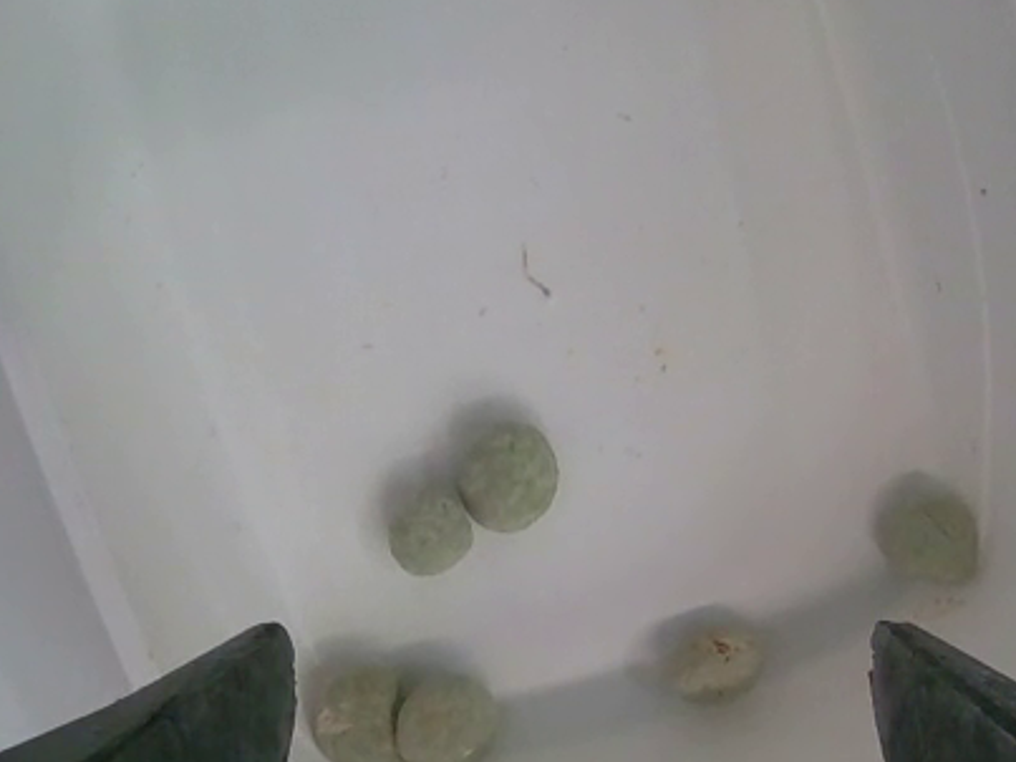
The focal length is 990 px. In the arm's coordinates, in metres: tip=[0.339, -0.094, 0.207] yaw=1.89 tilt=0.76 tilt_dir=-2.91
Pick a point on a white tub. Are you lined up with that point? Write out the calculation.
White tub: pixel (714, 198)
Spot straight below the gripper: (543, 517)
Error right in the picture ≈ 0.059 m
Error up in the picture ≈ 0.105 m
Picture right, in the arm's axes = (cos(yaw), sin(yaw)) = (cos(1.89), sin(1.89)) = (-0.314, 0.949)
Picture up, in the arm's axes = (-sin(yaw), cos(yaw)) = (-0.949, -0.314)
Move = error right × picture right + error up × picture up = 0.059 × (-0.314, 0.949) + 0.105 × (-0.949, -0.314) = (-0.118, 0.023) m
New position = tip + move = (0.339, -0.094) + (-0.118, 0.023) = (0.221, -0.071) m
Distance to move = √((-0.118)² + 0.023²) = 0.120 m
Lined up (within 0.02 m)? 0.120 ≥ 0.02, so no
